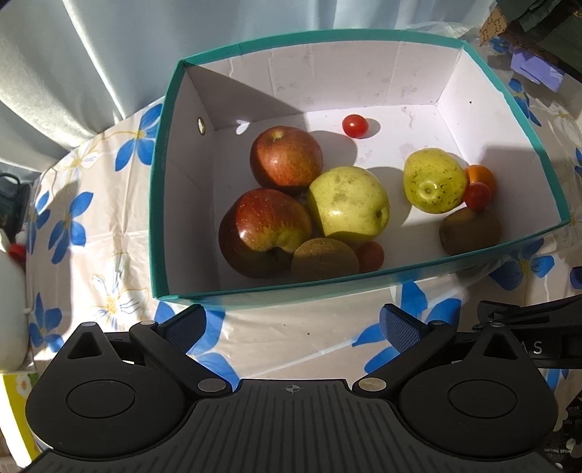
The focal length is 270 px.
What distance separates the surface at [134, 238] from the camera? Reply in plain English.

From the lens, the surface at [134, 238] is about 25.8 centimeters away.

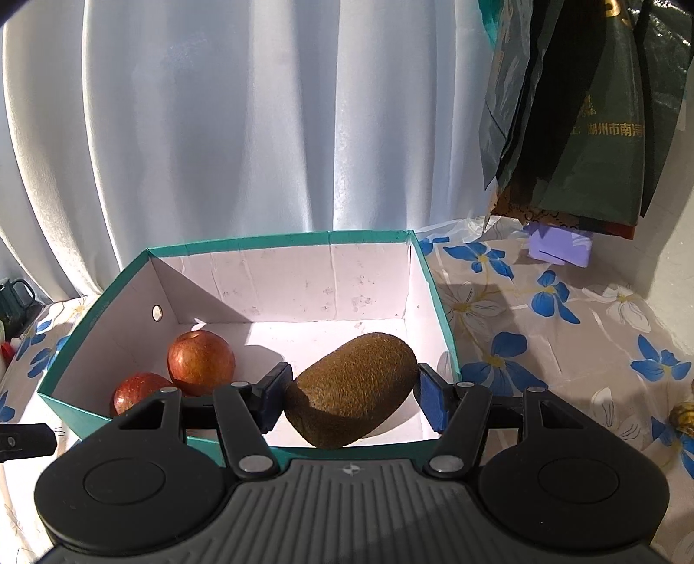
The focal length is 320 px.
What distance separates the surface at [354, 136] from the camera? Reply in plain English.

From the lens, the surface at [354, 136] is about 39.9 centimeters away.

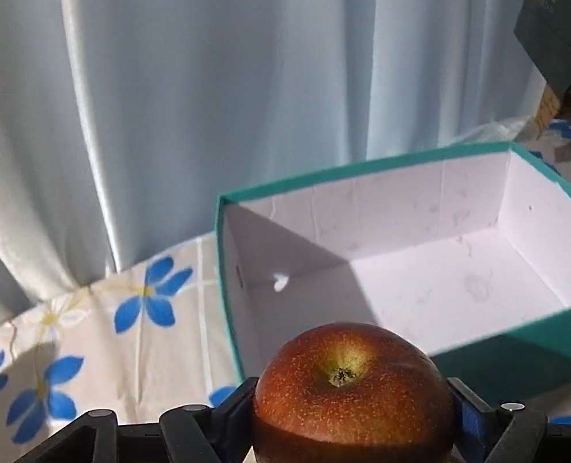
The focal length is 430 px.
What distance separates the surface at [131, 190] from the camera? Reply in plain English.

From the lens, the surface at [131, 190] is about 43.5 centimeters away.

